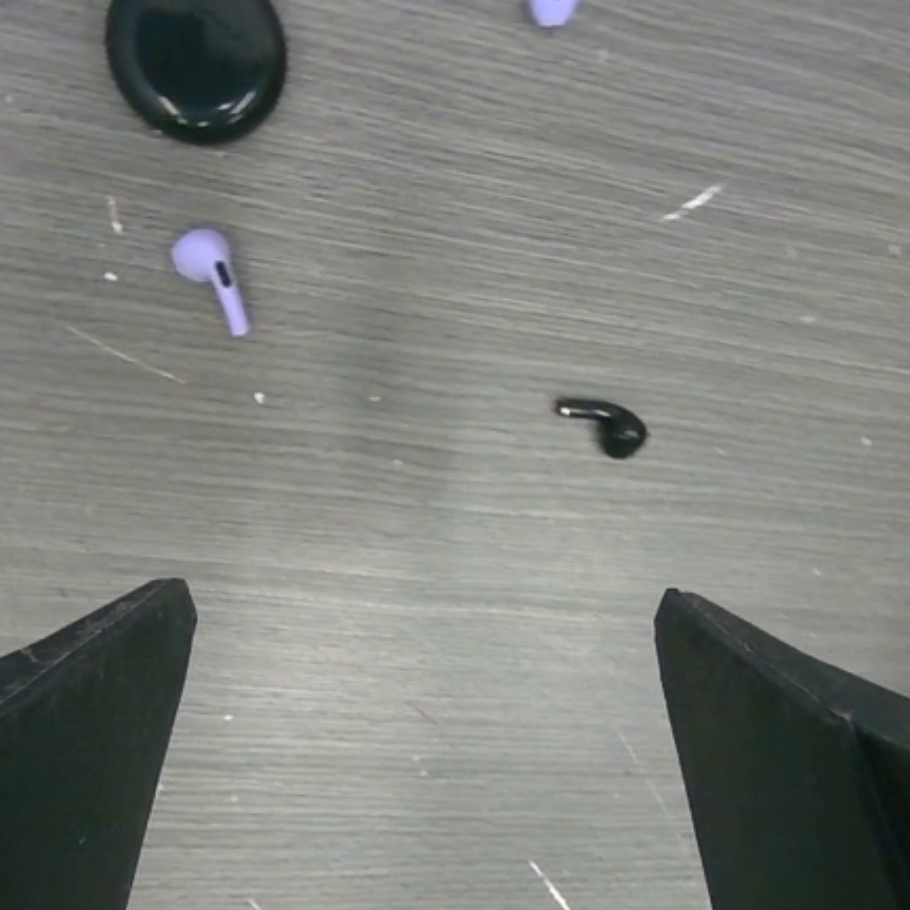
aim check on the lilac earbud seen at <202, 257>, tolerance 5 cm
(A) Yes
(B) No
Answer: B
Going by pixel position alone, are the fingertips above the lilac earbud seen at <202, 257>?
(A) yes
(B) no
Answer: B
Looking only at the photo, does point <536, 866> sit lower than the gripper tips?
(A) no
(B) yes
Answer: B
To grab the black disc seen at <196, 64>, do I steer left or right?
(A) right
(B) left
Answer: B
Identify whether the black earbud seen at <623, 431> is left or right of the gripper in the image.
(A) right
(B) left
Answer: A
